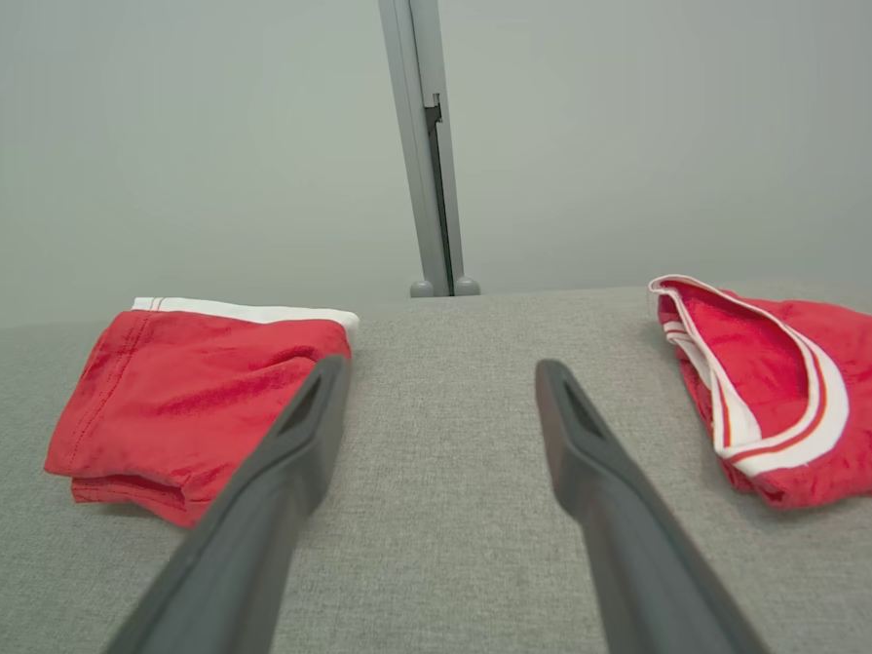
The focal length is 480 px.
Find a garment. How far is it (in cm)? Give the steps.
Location: (201, 364)
Endpoints: (80, 501), (259, 307)
Apparent size = √((259 - 80)² + (501 - 307)²) = 264 px
Actual size ≈ 15.1 cm
Depth = focal length × actual size / apparent size = 480 × 15.1 / 264 = 27.5 cm
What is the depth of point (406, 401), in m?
0.310
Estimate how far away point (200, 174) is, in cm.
69.8
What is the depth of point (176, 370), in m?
0.282
